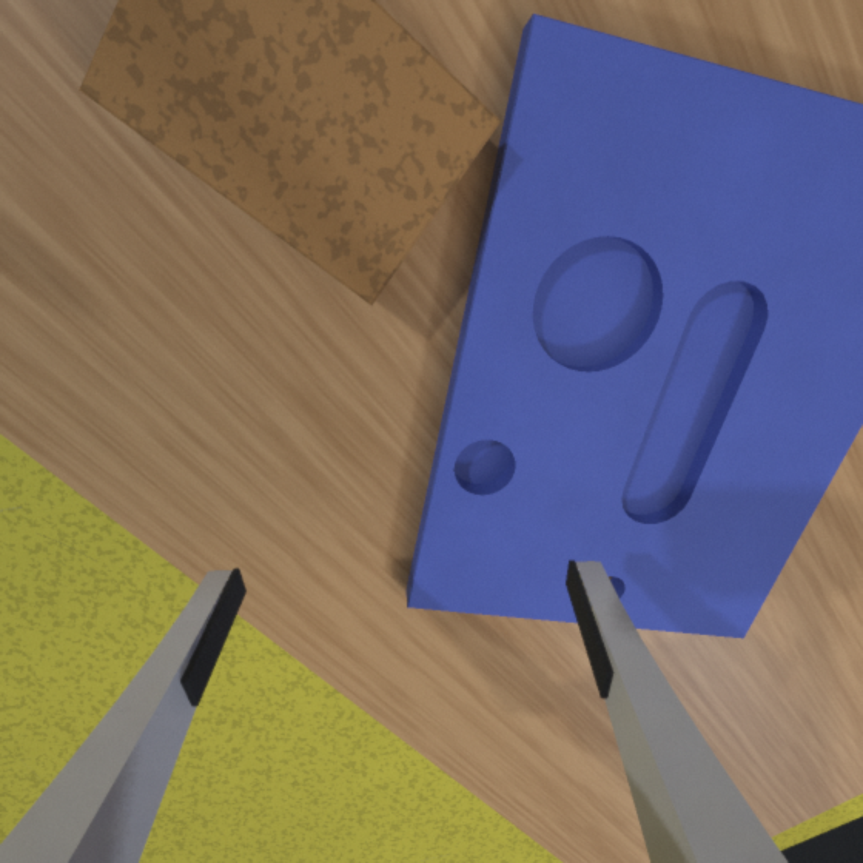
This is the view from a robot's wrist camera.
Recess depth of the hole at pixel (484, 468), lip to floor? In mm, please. 8
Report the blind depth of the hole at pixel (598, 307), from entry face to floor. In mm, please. 6
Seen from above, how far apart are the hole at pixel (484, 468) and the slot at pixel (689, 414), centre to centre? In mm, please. 69
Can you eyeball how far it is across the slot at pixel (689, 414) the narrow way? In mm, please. 26
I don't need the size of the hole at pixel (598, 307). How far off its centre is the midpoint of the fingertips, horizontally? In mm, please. 83
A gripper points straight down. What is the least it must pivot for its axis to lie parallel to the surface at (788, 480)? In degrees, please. 90
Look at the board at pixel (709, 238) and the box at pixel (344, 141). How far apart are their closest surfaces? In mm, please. 4
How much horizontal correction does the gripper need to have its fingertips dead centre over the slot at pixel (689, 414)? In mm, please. 98
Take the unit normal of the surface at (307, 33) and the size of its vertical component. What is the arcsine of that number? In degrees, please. 90
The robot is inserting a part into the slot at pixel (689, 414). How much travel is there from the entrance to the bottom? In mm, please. 6
